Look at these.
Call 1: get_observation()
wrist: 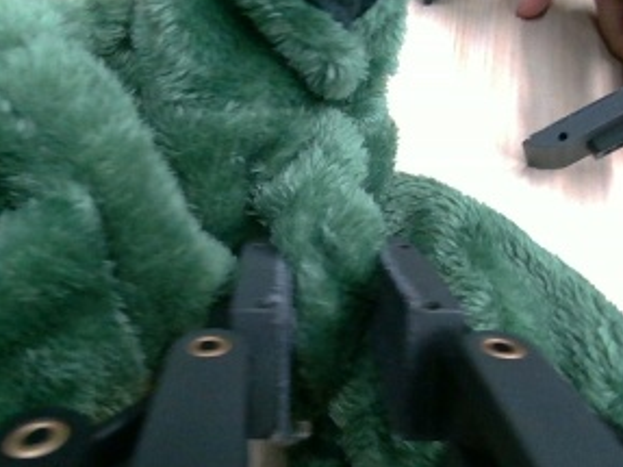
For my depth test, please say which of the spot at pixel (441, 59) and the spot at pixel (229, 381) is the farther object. spot at pixel (441, 59)
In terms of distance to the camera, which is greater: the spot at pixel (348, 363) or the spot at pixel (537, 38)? spot at pixel (537, 38)
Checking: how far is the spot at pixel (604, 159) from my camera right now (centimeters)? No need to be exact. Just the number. 20
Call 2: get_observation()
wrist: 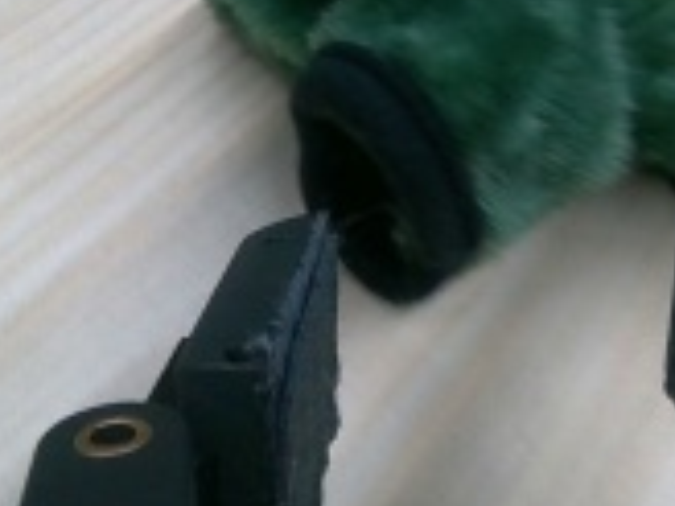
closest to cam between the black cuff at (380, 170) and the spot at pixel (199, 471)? spot at pixel (199, 471)
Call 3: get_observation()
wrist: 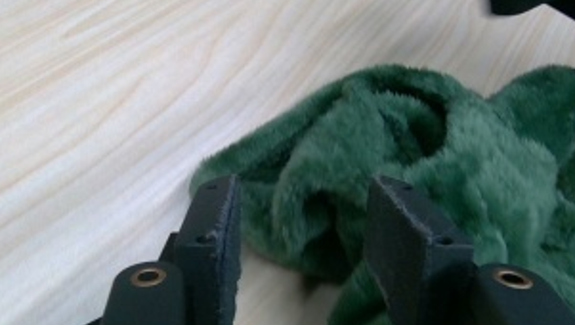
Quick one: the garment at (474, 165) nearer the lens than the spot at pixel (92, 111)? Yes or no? Yes
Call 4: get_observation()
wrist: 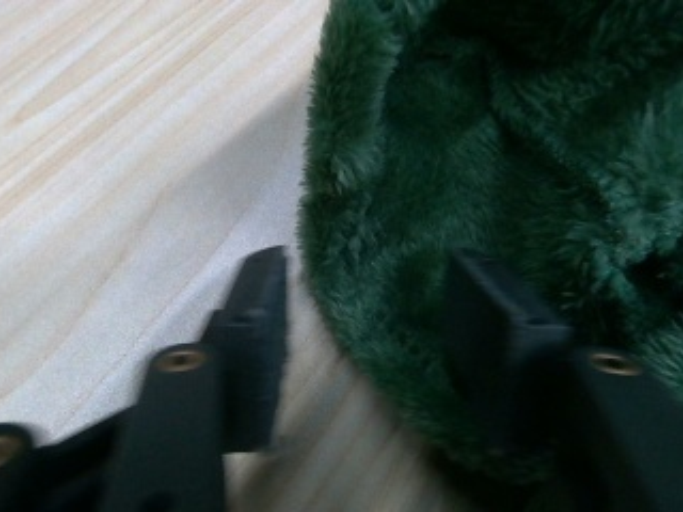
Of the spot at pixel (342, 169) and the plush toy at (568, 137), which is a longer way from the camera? plush toy at (568, 137)
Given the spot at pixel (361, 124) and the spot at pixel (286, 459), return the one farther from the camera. spot at pixel (286, 459)
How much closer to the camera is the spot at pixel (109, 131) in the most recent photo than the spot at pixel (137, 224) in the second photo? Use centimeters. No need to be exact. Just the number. 4
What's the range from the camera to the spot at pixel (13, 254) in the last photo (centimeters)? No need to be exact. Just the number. 11
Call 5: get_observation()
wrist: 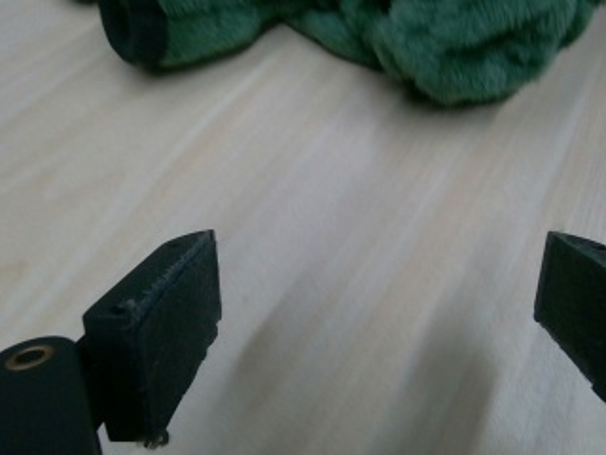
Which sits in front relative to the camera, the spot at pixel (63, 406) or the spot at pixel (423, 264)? spot at pixel (63, 406)
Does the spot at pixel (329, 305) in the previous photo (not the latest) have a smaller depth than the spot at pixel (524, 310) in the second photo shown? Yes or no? Yes
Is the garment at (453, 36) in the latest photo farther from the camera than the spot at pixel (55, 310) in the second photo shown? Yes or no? No
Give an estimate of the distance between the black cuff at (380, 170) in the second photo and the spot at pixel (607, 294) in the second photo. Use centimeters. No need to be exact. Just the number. 5
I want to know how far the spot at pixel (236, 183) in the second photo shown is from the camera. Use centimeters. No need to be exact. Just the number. 17
